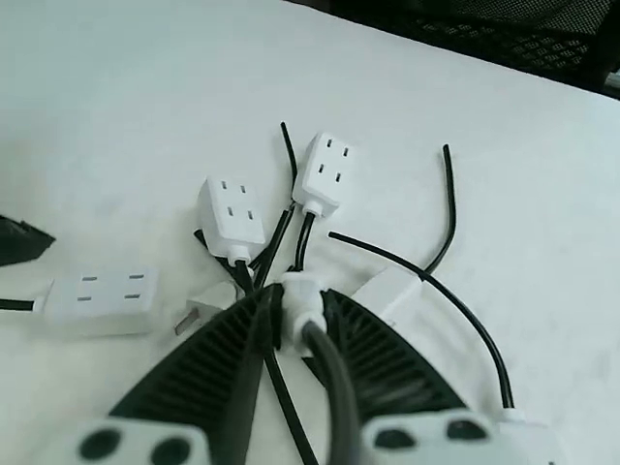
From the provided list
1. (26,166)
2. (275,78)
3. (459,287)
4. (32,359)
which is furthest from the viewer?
(275,78)

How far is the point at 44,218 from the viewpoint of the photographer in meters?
0.252

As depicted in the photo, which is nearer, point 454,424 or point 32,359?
point 454,424

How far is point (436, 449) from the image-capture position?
71mm

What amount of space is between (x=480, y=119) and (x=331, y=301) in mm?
270

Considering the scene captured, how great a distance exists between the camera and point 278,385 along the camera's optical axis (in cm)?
19.6

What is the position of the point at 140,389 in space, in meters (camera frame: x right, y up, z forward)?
(-0.035, -0.031, 0.086)

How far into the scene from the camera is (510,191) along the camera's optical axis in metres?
0.291

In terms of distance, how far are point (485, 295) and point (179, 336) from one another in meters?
0.161

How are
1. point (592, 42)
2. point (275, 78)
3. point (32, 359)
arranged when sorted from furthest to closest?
1. point (592, 42)
2. point (275, 78)
3. point (32, 359)

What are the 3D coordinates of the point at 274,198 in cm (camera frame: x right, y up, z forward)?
(-2.8, 2.2, 27.3)

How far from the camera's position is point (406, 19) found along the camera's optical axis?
0.726m

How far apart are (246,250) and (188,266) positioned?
0.036m

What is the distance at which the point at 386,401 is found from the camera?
0.277ft

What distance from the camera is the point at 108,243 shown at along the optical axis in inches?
9.60

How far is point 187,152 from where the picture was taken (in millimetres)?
295

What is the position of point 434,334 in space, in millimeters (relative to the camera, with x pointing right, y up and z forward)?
(59, -52, 222)

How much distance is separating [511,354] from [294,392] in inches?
4.31

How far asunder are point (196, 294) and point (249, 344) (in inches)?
5.21

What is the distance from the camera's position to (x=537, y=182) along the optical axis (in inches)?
11.72

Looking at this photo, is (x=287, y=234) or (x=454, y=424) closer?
(x=454, y=424)

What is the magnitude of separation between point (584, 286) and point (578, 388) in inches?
2.51

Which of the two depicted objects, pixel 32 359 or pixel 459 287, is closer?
pixel 32 359
